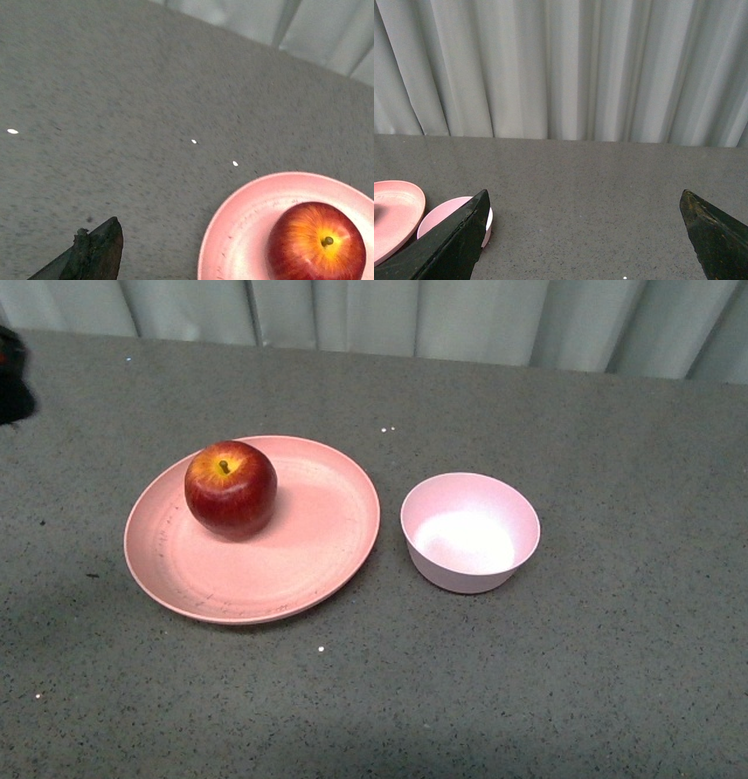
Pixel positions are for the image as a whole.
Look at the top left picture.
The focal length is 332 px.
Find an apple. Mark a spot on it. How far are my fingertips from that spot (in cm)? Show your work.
Where the fingertips would meet: at (260, 231), depth ~ 10.2 cm
Apple: at (316, 249), depth ~ 24.6 cm
Forward = object depth - fingertip depth = 24.6 - 10.2 = 14.4 cm
Right of the fingertips ~ 5.7 cm
Down from the fingertips ~ 4.0 cm
Distance = sqrt(forward**2 + right**2 + down**2) = sqrt(14.4**2 + 5.7**2 + 4.0**2) = 16.0 cm
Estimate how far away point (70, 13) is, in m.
0.473
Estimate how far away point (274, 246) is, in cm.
26.2
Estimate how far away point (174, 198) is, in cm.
32.9
